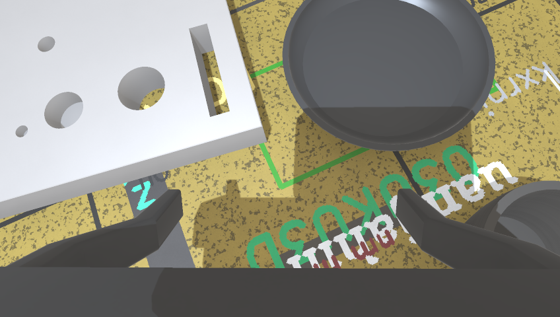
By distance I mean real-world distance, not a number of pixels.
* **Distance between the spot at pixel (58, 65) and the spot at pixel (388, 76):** 21.6 centimeters
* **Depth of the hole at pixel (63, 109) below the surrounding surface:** 1.4 centimeters
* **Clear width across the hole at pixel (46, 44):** 1.2 centimeters
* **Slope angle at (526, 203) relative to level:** 79 deg
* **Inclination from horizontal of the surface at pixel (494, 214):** 1 deg
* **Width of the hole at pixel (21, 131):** 0.8 centimeters
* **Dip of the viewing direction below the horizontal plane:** 74 deg
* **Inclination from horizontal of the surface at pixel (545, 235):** 76 deg
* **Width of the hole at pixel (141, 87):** 3.0 centimeters
